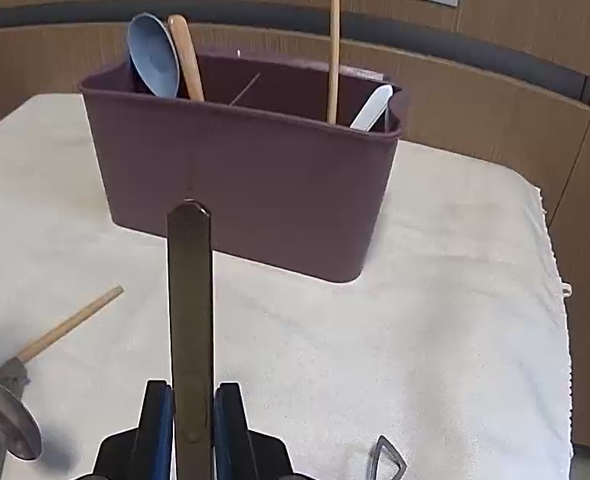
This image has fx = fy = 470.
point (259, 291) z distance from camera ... 0.278m
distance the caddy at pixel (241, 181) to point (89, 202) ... 0.143m
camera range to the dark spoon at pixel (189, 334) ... 0.106m
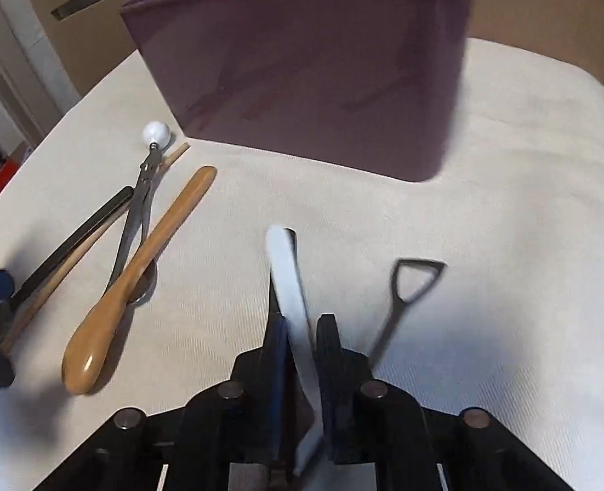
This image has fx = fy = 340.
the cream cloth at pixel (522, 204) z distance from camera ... 0.142m
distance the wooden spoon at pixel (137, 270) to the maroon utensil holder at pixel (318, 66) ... 0.127m
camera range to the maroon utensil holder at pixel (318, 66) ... 0.127m
